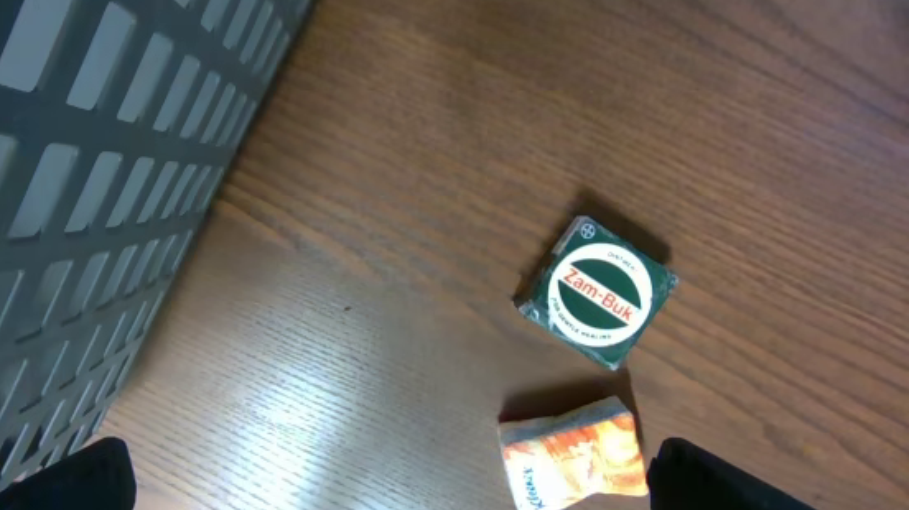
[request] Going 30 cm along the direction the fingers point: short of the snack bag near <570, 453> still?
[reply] No
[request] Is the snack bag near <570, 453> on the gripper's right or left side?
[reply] Right, as far as I can tell.
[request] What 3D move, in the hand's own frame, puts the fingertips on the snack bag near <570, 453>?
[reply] Move 10.0 cm right, 13.8 cm down and 14.8 cm forward.
